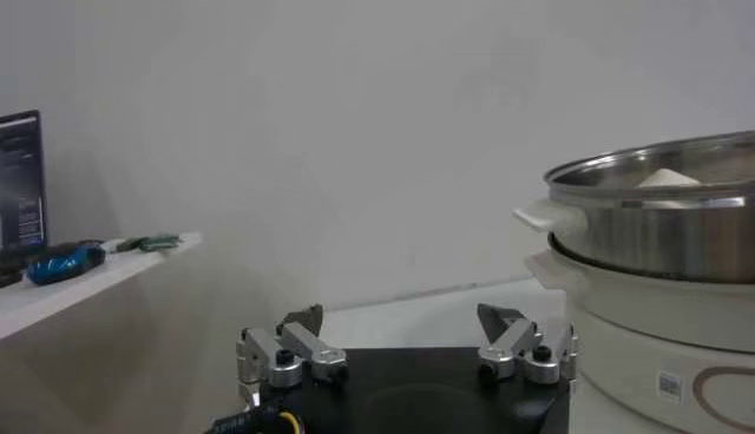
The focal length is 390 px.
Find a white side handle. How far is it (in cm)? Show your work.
Position in the image: (549, 216)
Opposite edges: (515, 212), (585, 220)
Span in the image = √((585 − 515)² + (220 − 212)²) = 70 px
Real span ≈ 7.1 cm
Depth = focal length × real span / span in the image = 390 × 7.1 / 70 = 39.6 cm
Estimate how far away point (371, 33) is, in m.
0.65
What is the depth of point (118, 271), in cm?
45.0
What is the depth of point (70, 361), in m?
0.82
